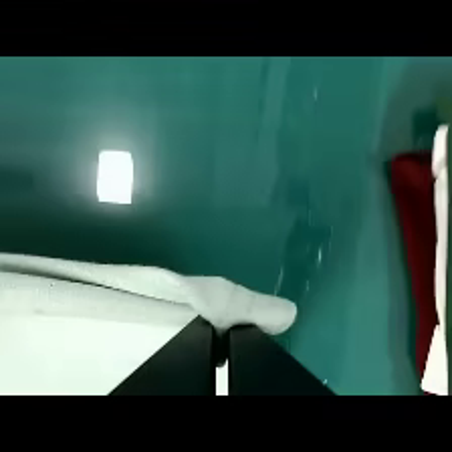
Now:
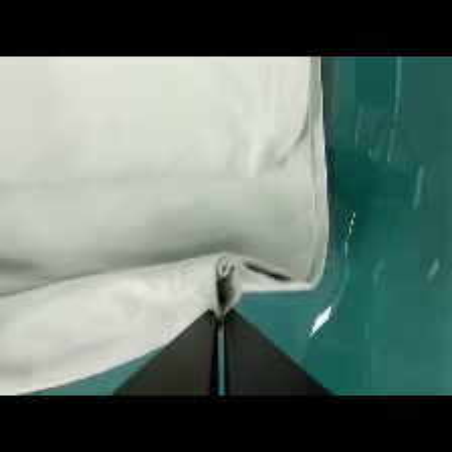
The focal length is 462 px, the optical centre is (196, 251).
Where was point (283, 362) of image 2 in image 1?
on the gripper
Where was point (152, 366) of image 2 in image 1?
on the gripper
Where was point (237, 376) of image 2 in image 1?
on the gripper
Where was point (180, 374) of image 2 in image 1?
on the gripper
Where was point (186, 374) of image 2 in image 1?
on the gripper
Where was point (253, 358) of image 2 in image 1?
on the gripper
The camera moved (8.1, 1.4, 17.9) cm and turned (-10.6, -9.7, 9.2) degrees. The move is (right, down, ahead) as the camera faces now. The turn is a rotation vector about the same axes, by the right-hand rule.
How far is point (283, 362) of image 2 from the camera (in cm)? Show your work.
Same point in image 1: it moves with the camera, so can't triangulate
Estimated depth ≈ 12.2 cm
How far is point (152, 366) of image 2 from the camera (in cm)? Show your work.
Same point in image 1: it moves with the camera, so can't triangulate
Estimated depth ≈ 11.7 cm
